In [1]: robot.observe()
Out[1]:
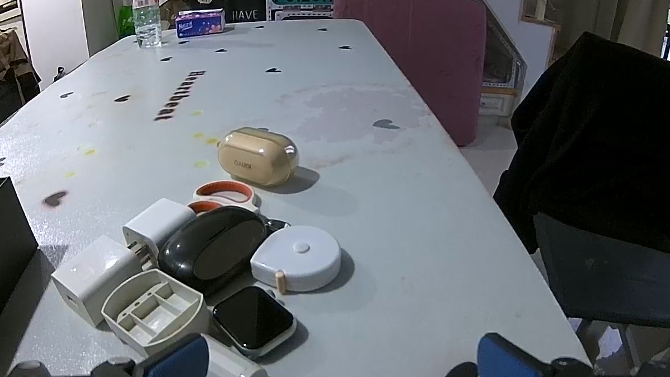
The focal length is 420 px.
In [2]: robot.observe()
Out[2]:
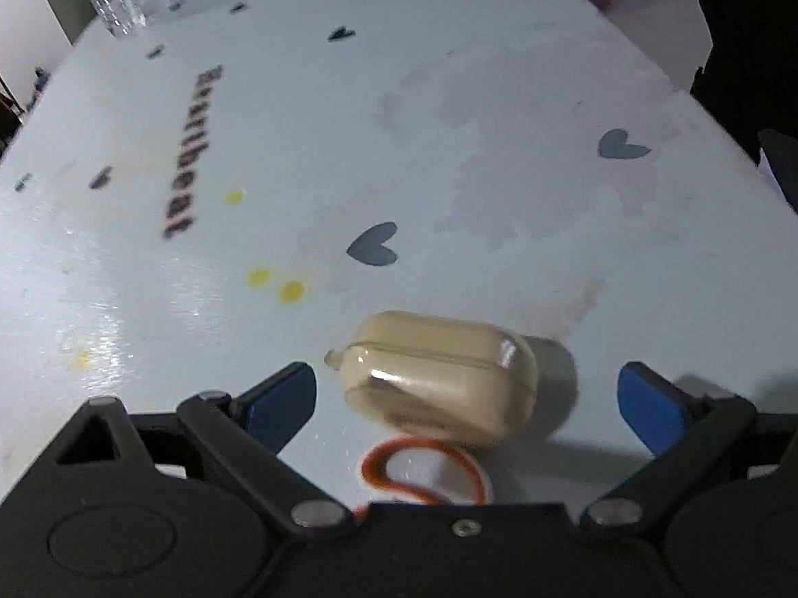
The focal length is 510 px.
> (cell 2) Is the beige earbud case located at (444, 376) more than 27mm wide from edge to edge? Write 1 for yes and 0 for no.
1
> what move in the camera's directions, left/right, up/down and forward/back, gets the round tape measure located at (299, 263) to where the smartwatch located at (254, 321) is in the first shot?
21mm left, 30mm down and 34mm back.
